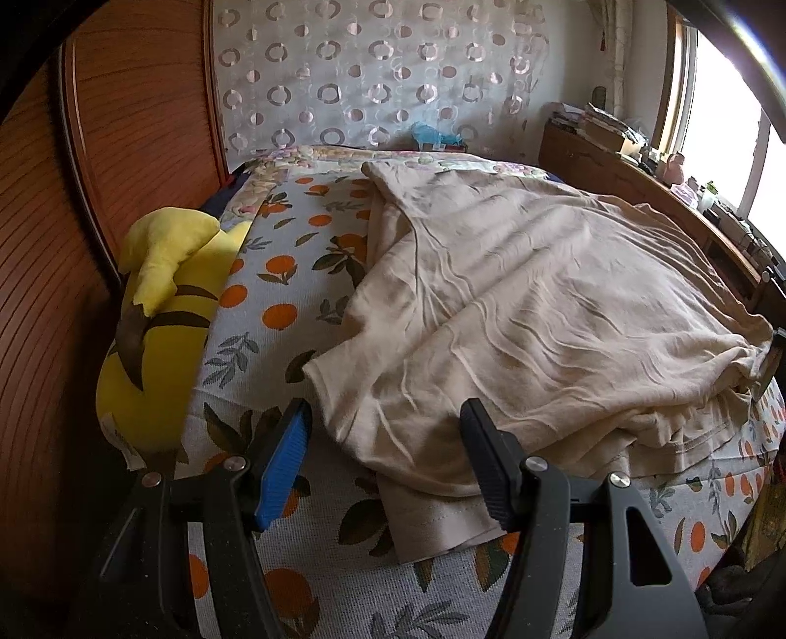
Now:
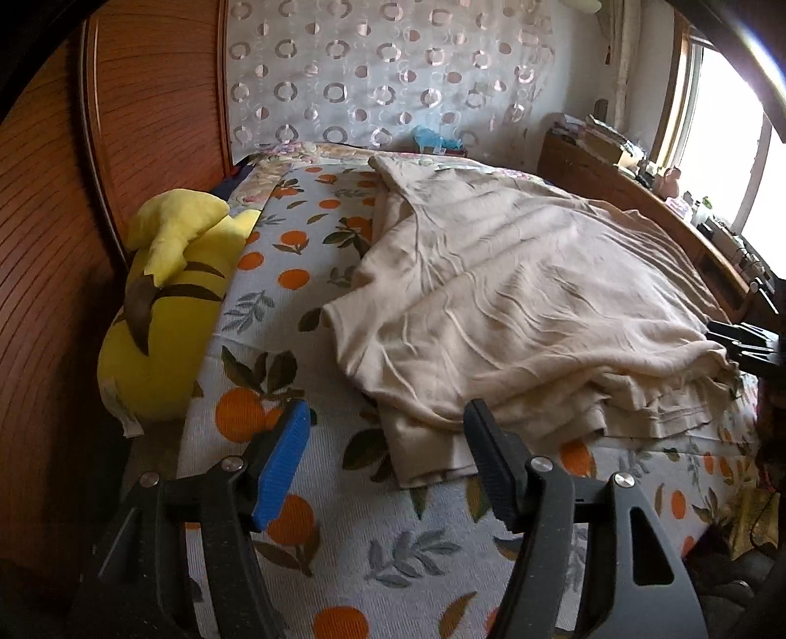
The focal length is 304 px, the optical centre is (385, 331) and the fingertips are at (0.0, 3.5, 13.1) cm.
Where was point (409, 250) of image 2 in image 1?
[408, 278]
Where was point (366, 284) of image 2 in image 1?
[355, 333]
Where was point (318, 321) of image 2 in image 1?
[303, 377]
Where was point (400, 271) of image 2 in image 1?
[397, 308]
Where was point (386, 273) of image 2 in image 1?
[380, 313]
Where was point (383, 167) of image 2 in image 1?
[378, 174]
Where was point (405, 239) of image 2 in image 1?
[403, 264]
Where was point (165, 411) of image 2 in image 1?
[163, 446]
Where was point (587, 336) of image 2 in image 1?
[612, 371]
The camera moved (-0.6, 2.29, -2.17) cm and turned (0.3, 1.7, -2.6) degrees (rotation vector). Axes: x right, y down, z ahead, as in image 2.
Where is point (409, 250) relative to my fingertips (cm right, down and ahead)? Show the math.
Match in image 1: (408, 278)
Lens distortion: small
Without the rotation = (408, 278) rotated by (-0.3, -1.7, 2.6) degrees = (401, 281)
Disparity in y = 281 - 250 = 31 px
Pixels from centre = 281 - 331 = -50 px
Depth = (focal length * move down - pixels from centre * move ahead) / disparity = (304 * 2.29 - (-50) * (-2.17)) / 31 = (696.16 - 108.5) / 31 = 587.66 / 31 = 19.0 cm
Right of the camera = (x - centre x) * depth / focal length = (409 - 385) * 19.0 / 304 = 1.5 cm
Down from the camera = (y - centre y) * depth / focal length = (250 - 331) * 19.0 / 304 = -5.1 cm
From the fingertips = (right, down, depth) - fingertips = (1.5, -5.1, 19.0) - (0.0, 3.5, 13.1) = (1.5, -8.6, 5.9) cm
If I closed now, would that point be between the fingertips? no
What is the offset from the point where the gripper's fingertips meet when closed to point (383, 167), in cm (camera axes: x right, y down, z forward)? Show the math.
Match in image 1: (378, 174)
Lens distortion: too large to triangulate
Depth by eye: about 27.8 cm
Right of the camera: about -0.2 cm
Down from the camera: about -16.7 cm
From the fingertips = (right, down, depth) - fingertips = (-0.2, -16.7, 27.8) - (0.0, 3.5, 13.1) = (-0.2, -20.2, 14.7) cm
If I closed now, would that point be between the fingertips? no
